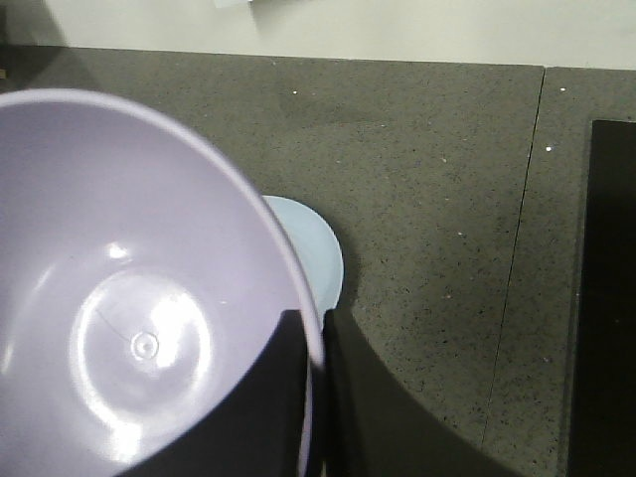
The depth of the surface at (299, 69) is 0.766 m.
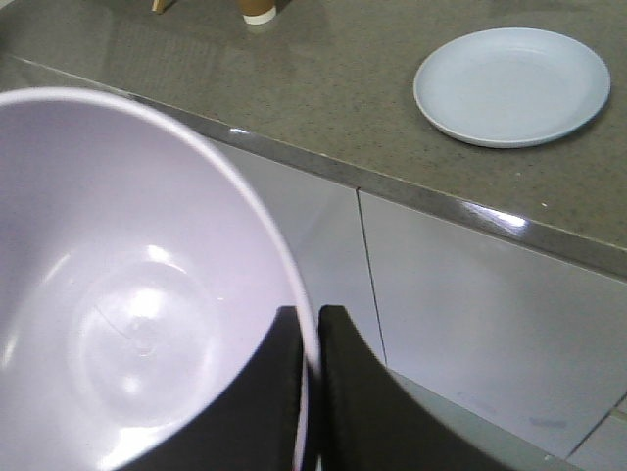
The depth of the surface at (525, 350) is 0.731 m.
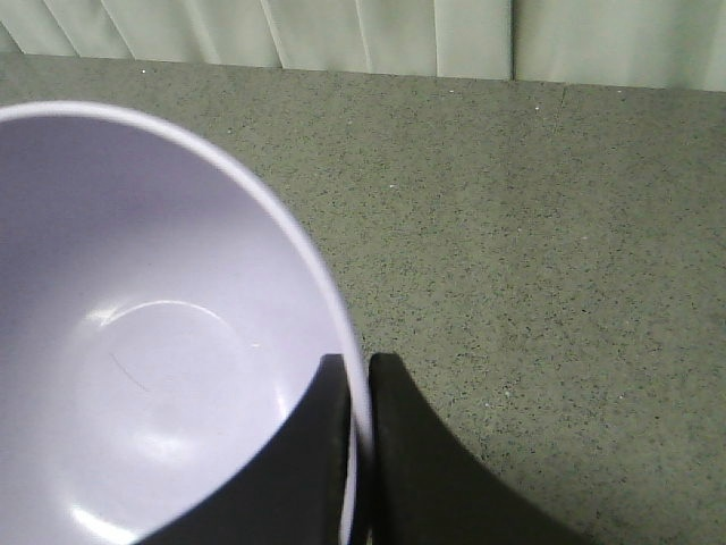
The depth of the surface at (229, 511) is 0.064 m.
